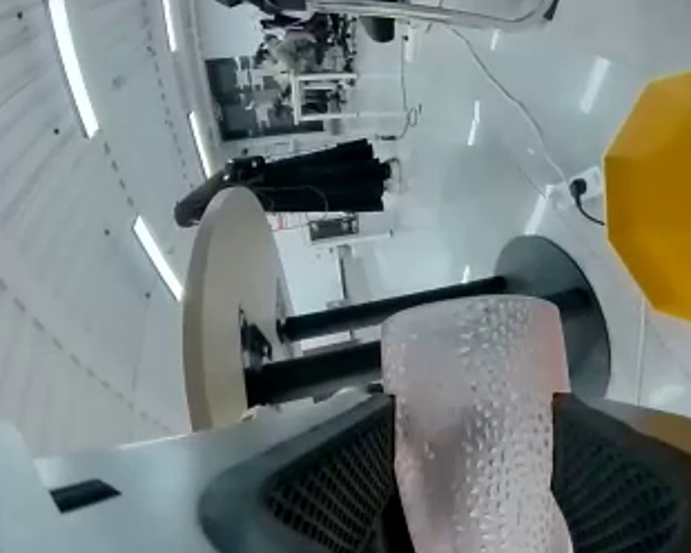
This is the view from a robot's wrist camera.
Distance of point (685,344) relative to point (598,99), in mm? 527 millimeters
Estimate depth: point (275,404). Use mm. 613 millimeters
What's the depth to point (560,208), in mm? 681 millimeters
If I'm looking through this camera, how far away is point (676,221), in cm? 24.2 centimeters
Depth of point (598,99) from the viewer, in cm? 47.8 centimeters
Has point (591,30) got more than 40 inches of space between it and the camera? No
